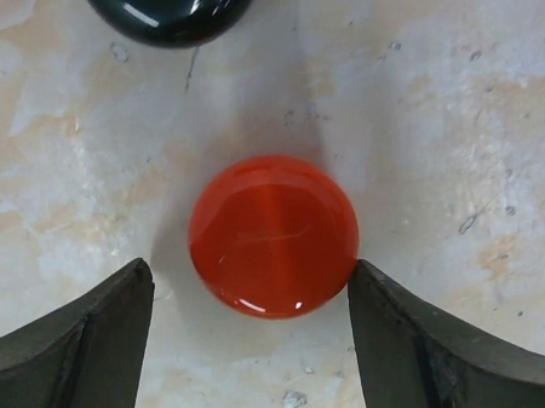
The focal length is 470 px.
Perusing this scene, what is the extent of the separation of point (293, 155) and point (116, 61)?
5.9 cm

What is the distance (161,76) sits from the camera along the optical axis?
13.7 cm

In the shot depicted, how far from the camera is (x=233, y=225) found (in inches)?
5.03

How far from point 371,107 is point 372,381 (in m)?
0.075

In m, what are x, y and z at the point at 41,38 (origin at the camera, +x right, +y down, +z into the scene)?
(-0.067, -0.048, 0.134)

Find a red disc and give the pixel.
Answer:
[274, 236]

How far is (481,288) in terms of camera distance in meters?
0.153

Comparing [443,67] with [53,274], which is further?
[53,274]

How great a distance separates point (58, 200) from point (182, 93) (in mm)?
54

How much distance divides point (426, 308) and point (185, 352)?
0.090 meters

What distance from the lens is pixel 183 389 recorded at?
16.8cm

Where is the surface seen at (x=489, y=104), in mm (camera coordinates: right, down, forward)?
(61, -28, 136)

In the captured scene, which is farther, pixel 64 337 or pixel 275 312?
pixel 275 312

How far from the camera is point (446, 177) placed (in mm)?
143

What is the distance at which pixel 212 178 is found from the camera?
0.145 metres

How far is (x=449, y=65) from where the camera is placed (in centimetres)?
13.4

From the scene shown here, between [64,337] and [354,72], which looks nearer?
[64,337]

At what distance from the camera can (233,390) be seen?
16.8 centimetres
